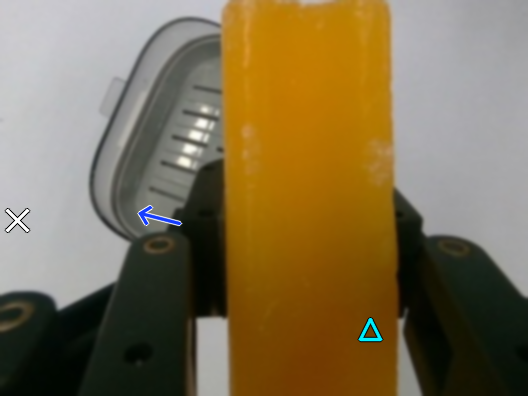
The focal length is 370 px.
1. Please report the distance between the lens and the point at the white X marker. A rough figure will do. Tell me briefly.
240 millimeters or so.
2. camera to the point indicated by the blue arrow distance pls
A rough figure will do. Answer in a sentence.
I'd say 198 millimeters.
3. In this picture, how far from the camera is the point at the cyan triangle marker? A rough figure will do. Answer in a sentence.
Its depth is about 74 millimeters.
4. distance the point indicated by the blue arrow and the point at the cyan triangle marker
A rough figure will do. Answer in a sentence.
The distance is about 153 millimeters.
